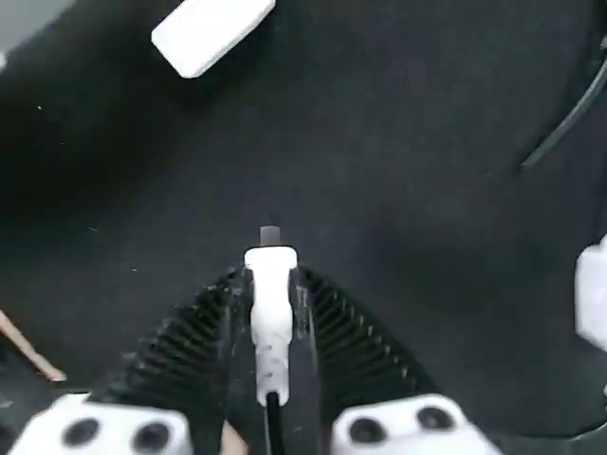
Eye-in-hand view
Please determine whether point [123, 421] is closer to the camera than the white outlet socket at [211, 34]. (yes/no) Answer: yes
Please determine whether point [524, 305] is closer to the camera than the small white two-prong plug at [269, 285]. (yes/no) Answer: no
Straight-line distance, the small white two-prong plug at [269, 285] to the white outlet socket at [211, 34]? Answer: 106 mm
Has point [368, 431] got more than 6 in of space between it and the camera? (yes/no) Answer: no
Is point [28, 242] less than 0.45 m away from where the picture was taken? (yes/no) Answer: yes
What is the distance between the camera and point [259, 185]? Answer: 212 mm
